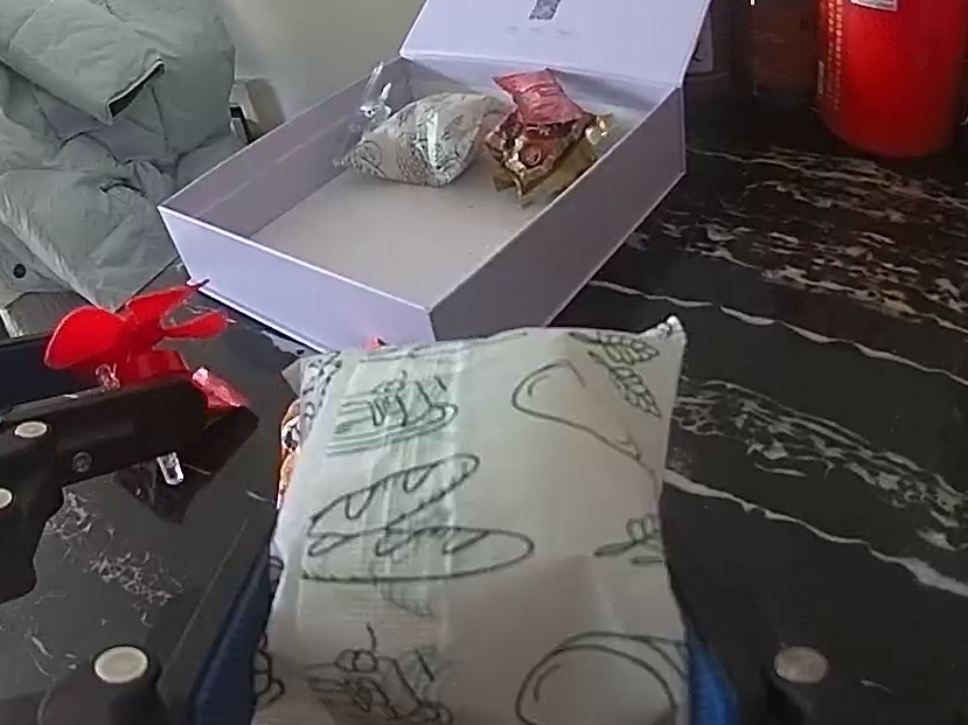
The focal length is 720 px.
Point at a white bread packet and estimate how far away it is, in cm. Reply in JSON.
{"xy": [464, 531], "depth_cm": 9.3}
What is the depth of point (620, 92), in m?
0.408
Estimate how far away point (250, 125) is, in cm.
106.6
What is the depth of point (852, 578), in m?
0.212
